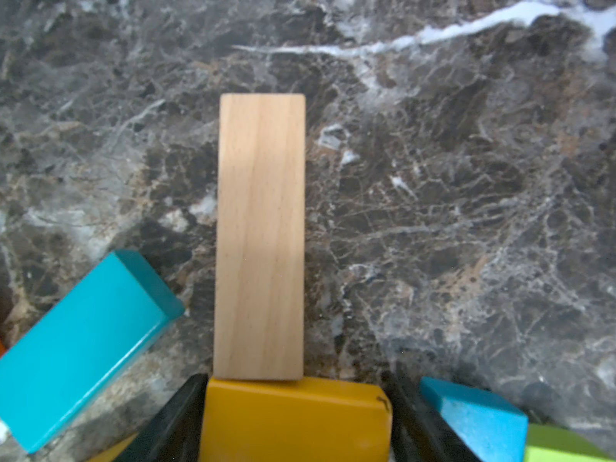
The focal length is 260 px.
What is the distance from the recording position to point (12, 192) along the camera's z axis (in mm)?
97

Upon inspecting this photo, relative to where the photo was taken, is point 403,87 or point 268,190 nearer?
point 268,190

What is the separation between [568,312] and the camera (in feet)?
0.341

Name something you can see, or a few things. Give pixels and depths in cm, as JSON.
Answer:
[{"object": "amber block", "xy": [295, 423], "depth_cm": 7.8}]

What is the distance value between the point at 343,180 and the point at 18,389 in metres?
0.129

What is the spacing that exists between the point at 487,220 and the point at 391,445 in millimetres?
85

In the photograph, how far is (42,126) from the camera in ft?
0.326

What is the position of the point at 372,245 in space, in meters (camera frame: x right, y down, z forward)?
(0.025, 0.005, 0.102)

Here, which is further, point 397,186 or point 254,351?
point 397,186

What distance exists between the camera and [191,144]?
0.333ft

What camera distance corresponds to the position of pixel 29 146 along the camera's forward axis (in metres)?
0.099

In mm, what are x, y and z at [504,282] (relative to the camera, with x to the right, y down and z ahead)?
(75, 19, 104)

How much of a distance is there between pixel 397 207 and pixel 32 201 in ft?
0.473

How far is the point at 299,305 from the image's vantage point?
0.085 meters

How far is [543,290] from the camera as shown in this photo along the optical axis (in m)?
0.104

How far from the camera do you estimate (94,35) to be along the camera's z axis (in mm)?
103

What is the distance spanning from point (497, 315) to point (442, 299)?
0.071 feet
